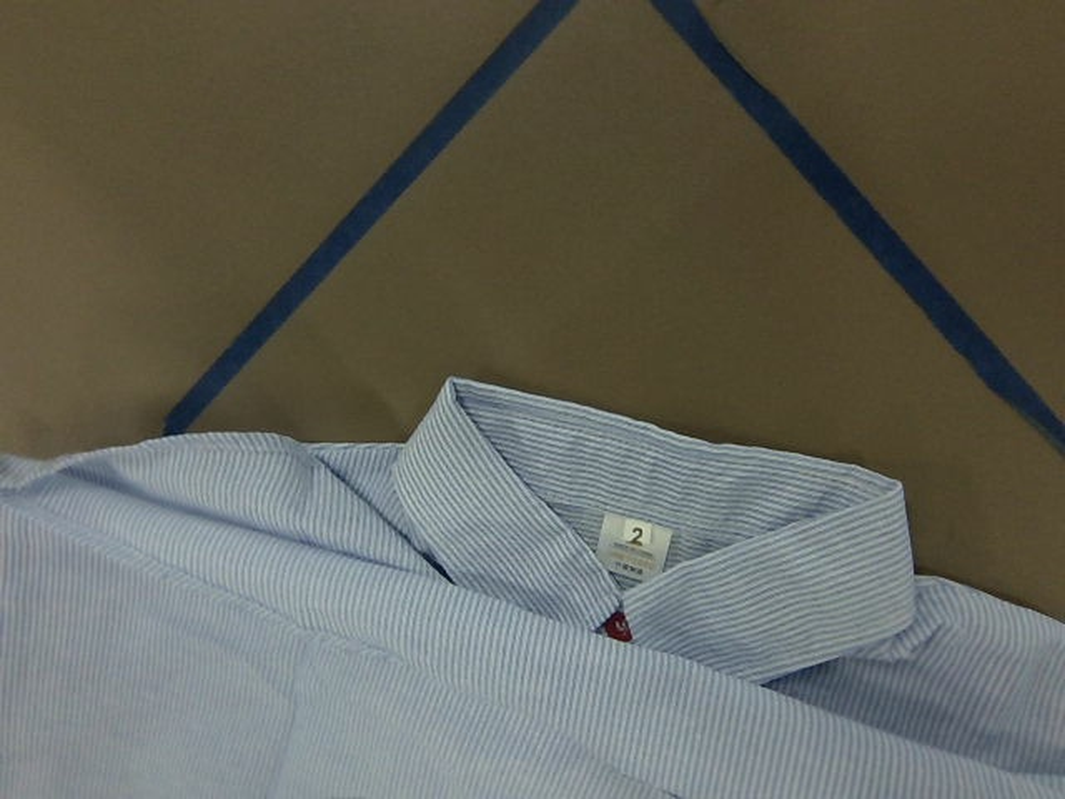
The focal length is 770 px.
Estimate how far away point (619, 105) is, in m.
0.262
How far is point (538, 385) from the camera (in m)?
0.286
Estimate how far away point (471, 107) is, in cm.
27.2
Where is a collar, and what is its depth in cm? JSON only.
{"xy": [789, 566], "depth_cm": 25.6}
